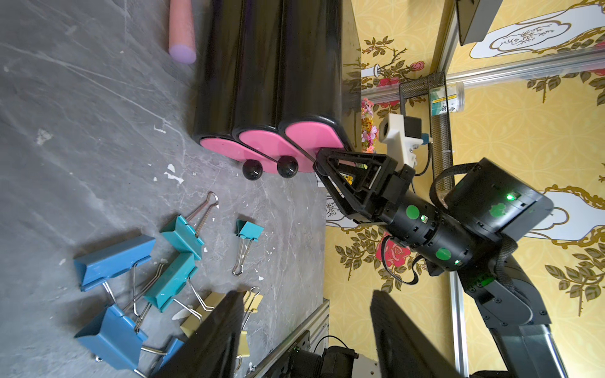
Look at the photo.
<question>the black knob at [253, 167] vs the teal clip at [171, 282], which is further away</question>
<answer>Between the black knob at [253, 167] and the teal clip at [171, 282], the object deeper in the scene is the black knob.</answer>
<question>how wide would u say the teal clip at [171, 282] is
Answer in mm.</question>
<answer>Side to side, the width of the teal clip at [171, 282] is about 27 millimeters.</answer>
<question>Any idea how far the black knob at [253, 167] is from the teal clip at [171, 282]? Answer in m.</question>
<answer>Between the black knob at [253, 167] and the teal clip at [171, 282], the distance is 0.163 meters.</answer>
